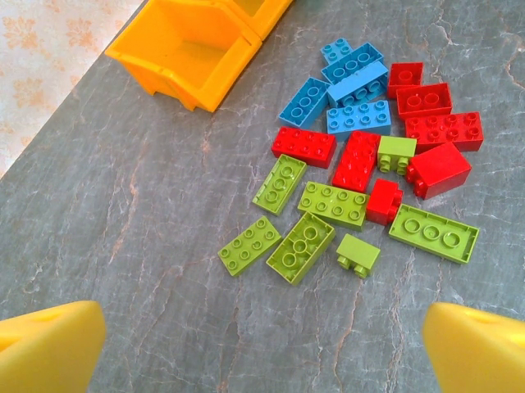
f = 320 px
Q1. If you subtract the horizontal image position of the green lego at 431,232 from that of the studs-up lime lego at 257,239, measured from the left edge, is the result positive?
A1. No.

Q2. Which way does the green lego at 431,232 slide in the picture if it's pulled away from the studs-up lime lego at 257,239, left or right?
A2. Right.

